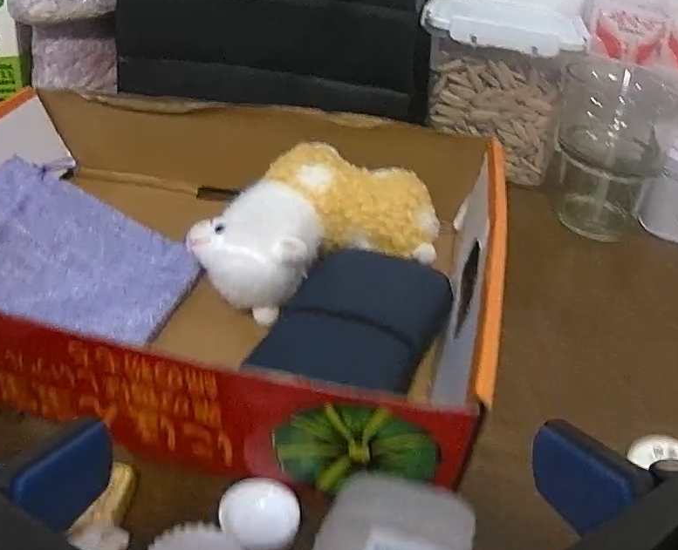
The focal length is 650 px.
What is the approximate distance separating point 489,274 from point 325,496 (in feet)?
0.363

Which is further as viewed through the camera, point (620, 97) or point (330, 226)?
point (620, 97)

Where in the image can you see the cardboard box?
[484,252]

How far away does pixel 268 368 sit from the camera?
0.887ft

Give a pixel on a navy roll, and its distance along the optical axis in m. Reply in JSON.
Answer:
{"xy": [358, 330], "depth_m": 0.286}

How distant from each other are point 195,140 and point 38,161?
0.117m

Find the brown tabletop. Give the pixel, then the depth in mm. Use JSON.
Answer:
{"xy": [672, 339], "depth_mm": 345}

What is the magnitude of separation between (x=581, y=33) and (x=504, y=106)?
0.274 feet

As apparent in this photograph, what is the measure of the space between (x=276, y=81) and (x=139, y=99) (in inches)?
4.63

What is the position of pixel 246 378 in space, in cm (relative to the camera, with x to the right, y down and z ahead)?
(-3.0, 3.4, 20.9)

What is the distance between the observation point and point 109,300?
1.103 ft

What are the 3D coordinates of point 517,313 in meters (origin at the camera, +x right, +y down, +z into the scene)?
(0.102, 0.022, 0.359)

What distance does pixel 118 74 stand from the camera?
524 millimetres

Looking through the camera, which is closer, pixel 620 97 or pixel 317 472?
pixel 317 472

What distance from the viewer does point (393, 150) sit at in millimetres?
397

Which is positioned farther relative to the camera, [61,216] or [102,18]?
[102,18]

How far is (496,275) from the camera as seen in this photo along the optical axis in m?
0.259

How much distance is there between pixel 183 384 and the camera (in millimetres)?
218

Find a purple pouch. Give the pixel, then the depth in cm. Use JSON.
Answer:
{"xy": [62, 252], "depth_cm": 34.8}

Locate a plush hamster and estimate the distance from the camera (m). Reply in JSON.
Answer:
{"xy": [315, 217], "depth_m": 0.346}

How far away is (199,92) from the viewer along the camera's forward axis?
20.22 inches

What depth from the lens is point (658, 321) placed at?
0.360m
